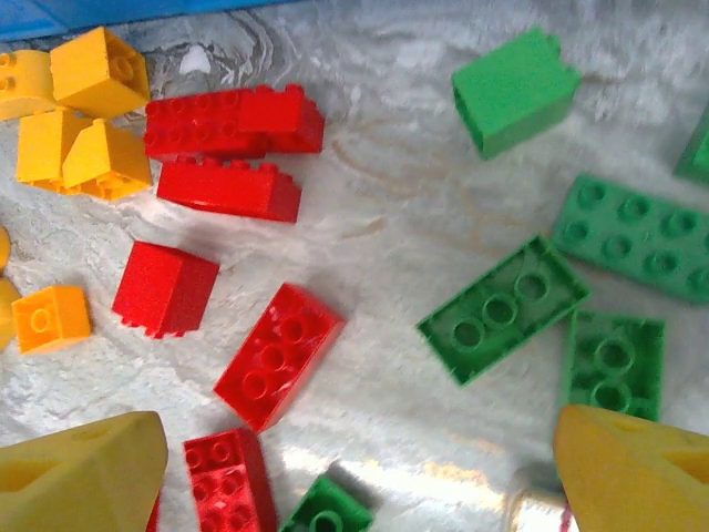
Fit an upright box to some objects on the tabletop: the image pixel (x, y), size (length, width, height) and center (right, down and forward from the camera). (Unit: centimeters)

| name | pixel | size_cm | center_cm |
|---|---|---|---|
| green toy brick | [521, 89] | [4.4, 3.4, 3.2] | [6.8, -7.1, 18.6] |
| red toy brick | [264, 192] | [6.5, 2.6, 3.2] | [-6.1, -3.7, 22.1] |
| red toy brick | [291, 122] | [3.3, 2.5, 3.1] | [-3.4, -7.0, 21.6] |
| red toy brick | [294, 335] | [6.6, 3.5, 2.3] | [-3.3, 4.3, 20.9] |
| red toy brick | [162, 289] | [4.3, 3.3, 3.2] | [-9.6, 1.2, 22.6] |
| yellow toy brick | [109, 163] | [3.4, 3.3, 3.2] | [-13.8, -5.8, 24.5] |

